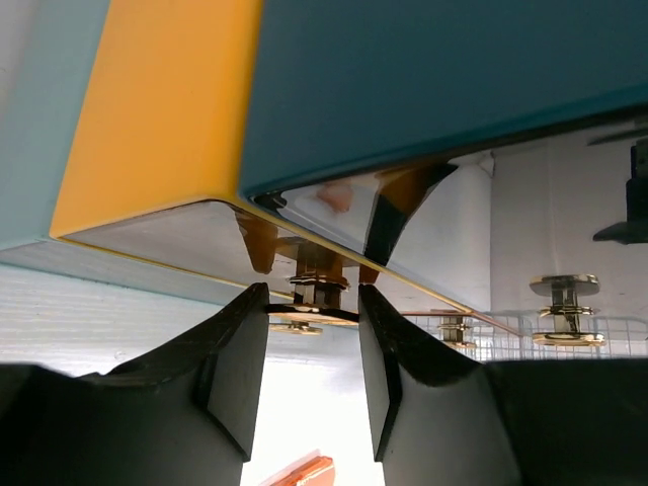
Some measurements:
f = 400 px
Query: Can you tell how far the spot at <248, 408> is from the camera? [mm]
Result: I'd estimate 108 millimetres.
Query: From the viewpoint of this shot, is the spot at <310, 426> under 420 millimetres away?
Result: Yes
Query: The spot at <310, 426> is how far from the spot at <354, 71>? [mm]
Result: Estimated: 316 millimetres.
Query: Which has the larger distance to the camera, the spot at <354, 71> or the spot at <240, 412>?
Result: Looks like the spot at <240, 412>.
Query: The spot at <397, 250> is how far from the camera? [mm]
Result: Around 101 millimetres.
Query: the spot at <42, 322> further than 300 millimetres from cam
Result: No
